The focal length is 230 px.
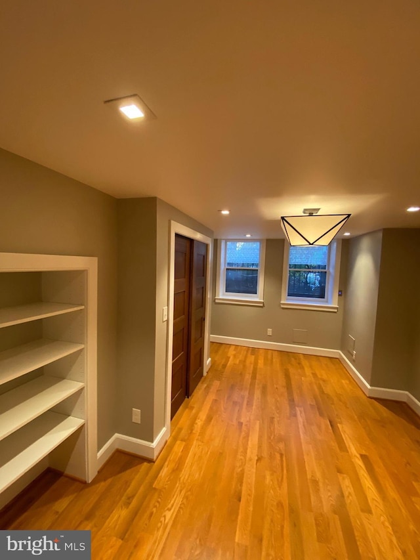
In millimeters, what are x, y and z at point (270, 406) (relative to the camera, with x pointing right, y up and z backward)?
(748, -1569, -2869)

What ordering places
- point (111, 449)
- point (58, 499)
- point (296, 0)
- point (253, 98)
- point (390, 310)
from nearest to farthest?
point (296, 0), point (253, 98), point (58, 499), point (111, 449), point (390, 310)

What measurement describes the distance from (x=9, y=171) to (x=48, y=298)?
2.83 ft

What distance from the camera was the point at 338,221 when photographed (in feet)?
5.86

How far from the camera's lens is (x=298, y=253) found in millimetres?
4535

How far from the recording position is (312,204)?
6.31 ft

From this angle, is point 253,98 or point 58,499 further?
point 58,499

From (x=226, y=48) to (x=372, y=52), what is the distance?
0.37 meters

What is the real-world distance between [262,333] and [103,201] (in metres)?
3.85

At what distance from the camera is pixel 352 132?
92 cm

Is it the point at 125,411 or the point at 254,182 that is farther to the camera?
the point at 125,411

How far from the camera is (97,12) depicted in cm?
51

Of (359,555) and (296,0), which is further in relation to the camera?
(359,555)

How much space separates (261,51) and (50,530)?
102 inches

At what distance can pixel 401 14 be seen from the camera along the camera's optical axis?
0.49m

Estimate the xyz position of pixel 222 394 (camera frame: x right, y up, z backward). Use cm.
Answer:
(17, -153, -308)

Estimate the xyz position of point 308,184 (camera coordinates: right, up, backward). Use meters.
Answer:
(0.64, 0.62, -1.49)

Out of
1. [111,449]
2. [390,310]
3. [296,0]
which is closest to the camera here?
[296,0]

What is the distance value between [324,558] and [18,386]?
2240 millimetres

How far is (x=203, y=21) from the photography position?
0.53m

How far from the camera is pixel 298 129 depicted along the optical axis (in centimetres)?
91

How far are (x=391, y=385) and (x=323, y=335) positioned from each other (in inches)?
54.6

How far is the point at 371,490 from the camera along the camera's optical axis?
1.80 meters
